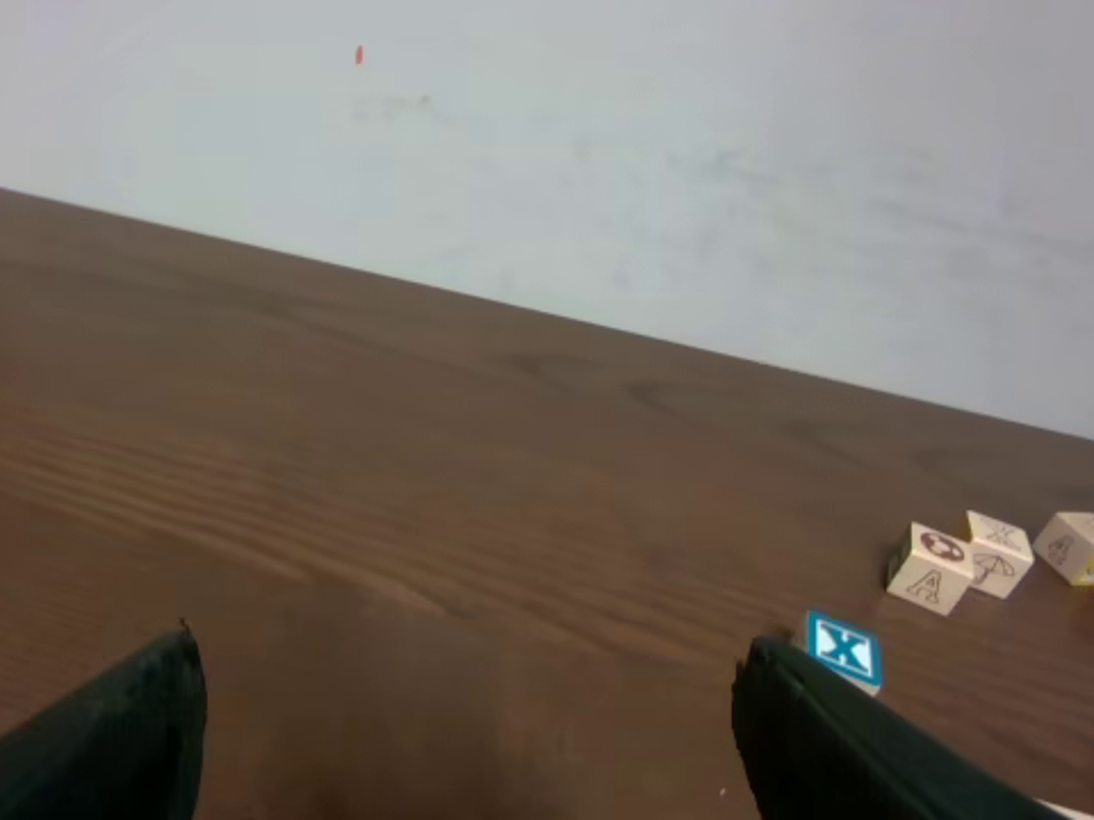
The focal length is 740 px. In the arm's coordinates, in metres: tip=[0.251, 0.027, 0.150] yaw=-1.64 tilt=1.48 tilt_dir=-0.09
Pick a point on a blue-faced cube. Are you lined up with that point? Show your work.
Blue-faced cube: at (844, 648)
Going straight down, the gripper lands: below the picture
Error right in the picture ≈ 0.180 m
Error up in the picture ≈ 0.144 m
Picture right, in the arm's axes = (cos(yaw), sin(yaw)) = (cos(-1.64), sin(-1.64)) = (-0.069, -0.998)
Picture up, in the arm's axes = (-sin(yaw), cos(yaw)) = (0.998, -0.069)
Move = error right * picture right + error up * picture up = 0.180 * (-0.069, -0.998) + 0.144 * (0.998, -0.069) = (0.131, -0.190) m
Goal = tip + move = (0.251, 0.027) + (0.131, -0.190) = (0.382, -0.163) m
Distance to move = sqrt(0.131^2 + (-0.190)^2) = 0.231 m
Lined up (within 0.02 m)? 0.231 >= 0.02, so no
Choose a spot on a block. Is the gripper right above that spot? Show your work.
Block: at (931, 568)
Going straight down, the gripper lands: below the picture
Error right in the picture ≈ 0.259 m
Error up in the picture ≈ 0.209 m
Picture right, in the arm's axes = (cos(yaw), sin(yaw)) = (cos(-1.64), sin(-1.64)) = (-0.069, -0.998)
Picture up, in the arm's axes = (-sin(yaw), cos(yaw)) = (0.998, -0.069)
Move = error right * picture right + error up * picture up = 0.259 * (-0.069, -0.998) + 0.209 * (0.998, -0.069) = (0.191, -0.273) m
Goal = tip + move = (0.251, 0.027) + (0.191, -0.273) = (0.442, -0.246) m
Distance to move = sqrt(0.191^2 + (-0.273)^2) = 0.333 m
Lined up (within 0.02 m)? 0.333 >= 0.02, so no
